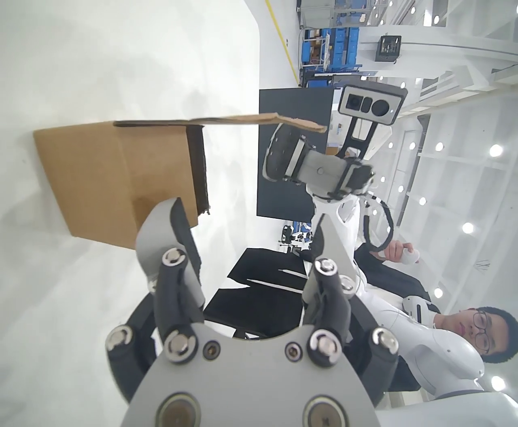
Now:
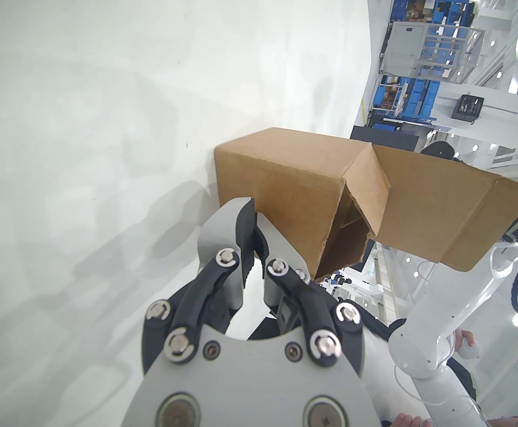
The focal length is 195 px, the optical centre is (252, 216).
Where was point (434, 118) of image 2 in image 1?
[359, 64]
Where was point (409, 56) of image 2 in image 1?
[324, 6]
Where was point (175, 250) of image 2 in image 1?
[54, 247]
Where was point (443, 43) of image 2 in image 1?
out of view
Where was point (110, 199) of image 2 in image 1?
out of view
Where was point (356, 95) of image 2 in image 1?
[248, 60]
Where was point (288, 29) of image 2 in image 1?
[111, 24]
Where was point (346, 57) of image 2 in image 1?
[214, 27]
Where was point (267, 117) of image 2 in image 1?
[118, 109]
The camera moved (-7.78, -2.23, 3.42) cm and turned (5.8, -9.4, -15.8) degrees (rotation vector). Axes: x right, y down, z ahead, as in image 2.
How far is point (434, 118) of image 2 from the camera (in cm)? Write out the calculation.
Same point in image 1: (359, 64)
Lens distortion: too large to triangulate
Depth ≈ 518.2 cm
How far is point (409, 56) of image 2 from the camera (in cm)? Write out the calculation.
Same point in image 1: (324, 6)
Lens distortion: too large to triangulate
Depth ≈ 401.0 cm
